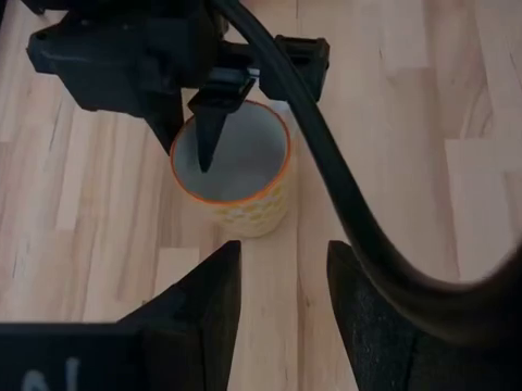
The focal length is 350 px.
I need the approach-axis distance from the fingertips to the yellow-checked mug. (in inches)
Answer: 6.7 inches
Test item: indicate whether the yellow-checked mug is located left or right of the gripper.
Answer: left
